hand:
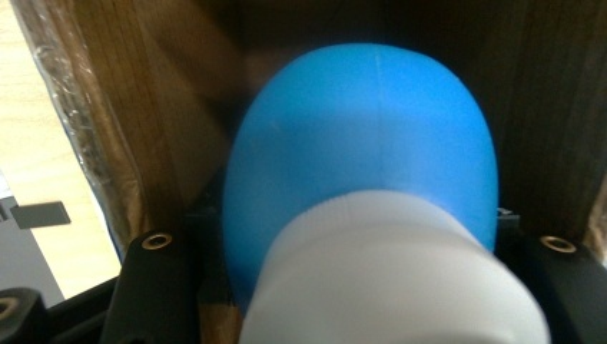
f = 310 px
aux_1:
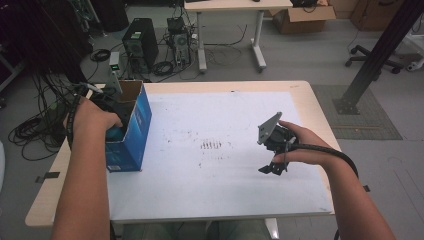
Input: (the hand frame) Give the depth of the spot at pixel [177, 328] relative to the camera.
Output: 2.4in.
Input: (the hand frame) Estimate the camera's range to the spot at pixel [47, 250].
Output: 11.0in.
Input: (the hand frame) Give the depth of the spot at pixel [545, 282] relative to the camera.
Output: 2.8in.
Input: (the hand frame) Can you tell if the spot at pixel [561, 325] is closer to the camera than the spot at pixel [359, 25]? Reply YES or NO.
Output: YES.
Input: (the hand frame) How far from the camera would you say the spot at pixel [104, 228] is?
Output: 10.5in.
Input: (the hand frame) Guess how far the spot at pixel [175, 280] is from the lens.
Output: 2.9in.
